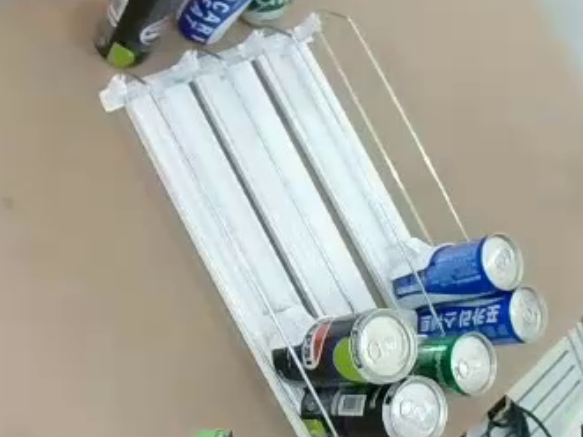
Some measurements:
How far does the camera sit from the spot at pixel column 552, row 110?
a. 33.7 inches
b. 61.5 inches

a

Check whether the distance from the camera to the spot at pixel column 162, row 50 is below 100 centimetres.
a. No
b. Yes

b

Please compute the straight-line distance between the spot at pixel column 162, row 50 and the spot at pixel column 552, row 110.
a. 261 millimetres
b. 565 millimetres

b

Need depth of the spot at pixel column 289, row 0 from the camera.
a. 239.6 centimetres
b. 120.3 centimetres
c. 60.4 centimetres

c

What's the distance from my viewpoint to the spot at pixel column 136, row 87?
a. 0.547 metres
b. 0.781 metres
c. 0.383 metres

a

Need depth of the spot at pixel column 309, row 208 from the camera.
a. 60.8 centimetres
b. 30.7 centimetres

a

